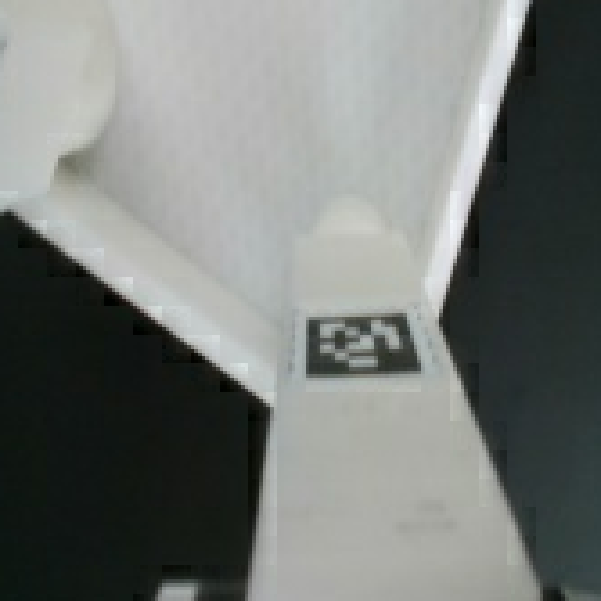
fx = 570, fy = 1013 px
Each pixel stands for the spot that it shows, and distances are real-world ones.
**Question:** Now find how far point x=329, y=361 is from point x=246, y=278.
**Answer:** 9.9 cm or so.

**Question:** Could you work out the distance between point x=570, y=476 and point x=41, y=588?
**Answer:** Best guess: 19.9 cm.

**Question:** distance camera point x=5, y=163
**Answer:** Around 15.1 cm.

**Question:** Give me the depth of point x=41, y=588.
**Answer:** Roughly 22.6 cm from the viewpoint.

**Question:** Would you say point x=329, y=361 sits under 14 cm away from the camera? Write 1 for yes and 0 for no.
**Answer:** 1

**Question:** Report the depth value at point x=116, y=361.
**Answer:** Maybe 20.9 cm.

**Question:** Estimate depth: point x=570, y=476.
**Answer:** Roughly 19.5 cm from the viewpoint.

